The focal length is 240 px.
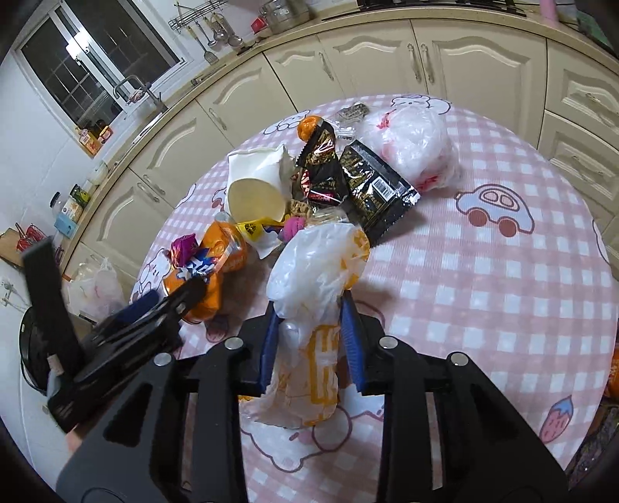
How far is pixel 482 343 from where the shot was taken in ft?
0.342

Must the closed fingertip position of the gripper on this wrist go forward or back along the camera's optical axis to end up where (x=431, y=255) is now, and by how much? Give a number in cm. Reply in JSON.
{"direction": "forward", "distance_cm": 2.0}

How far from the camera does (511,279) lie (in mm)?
113

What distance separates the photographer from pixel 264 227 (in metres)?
0.184

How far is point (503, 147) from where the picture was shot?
159 millimetres

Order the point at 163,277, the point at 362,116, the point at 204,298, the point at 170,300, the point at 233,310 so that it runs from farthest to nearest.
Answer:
the point at 163,277, the point at 362,116, the point at 233,310, the point at 204,298, the point at 170,300

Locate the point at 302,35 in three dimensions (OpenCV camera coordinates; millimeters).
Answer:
(-34, -832, 711)

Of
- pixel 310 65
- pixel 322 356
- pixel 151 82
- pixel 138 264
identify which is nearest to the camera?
pixel 322 356

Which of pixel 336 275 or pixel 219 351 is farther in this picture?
pixel 336 275

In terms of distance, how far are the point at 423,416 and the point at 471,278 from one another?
0.114 meters

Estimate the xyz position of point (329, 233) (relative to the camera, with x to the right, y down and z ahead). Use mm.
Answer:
(9, -2, 123)

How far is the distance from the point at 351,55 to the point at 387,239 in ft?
2.823

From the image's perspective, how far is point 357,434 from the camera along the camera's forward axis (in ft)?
0.348

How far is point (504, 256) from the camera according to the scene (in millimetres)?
122

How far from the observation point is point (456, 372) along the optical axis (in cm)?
5.9

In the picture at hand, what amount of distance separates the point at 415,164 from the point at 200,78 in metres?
1.628

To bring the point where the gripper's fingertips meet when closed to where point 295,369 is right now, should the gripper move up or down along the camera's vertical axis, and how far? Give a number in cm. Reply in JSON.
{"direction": "down", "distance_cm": 2.8}

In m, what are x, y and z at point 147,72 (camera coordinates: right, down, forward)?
(-1.118, -1.133, 1.031)

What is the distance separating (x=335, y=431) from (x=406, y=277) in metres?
0.113

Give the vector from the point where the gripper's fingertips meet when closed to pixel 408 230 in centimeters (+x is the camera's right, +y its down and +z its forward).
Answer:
(7.1, -4.3, 3.8)

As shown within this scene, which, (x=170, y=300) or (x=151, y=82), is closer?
(x=170, y=300)

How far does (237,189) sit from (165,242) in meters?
0.217

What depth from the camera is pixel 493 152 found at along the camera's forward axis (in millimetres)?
163

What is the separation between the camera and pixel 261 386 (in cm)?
6.4

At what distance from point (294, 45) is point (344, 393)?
3.808ft

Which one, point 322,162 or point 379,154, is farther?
point 322,162

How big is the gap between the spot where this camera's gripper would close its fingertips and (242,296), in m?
0.095
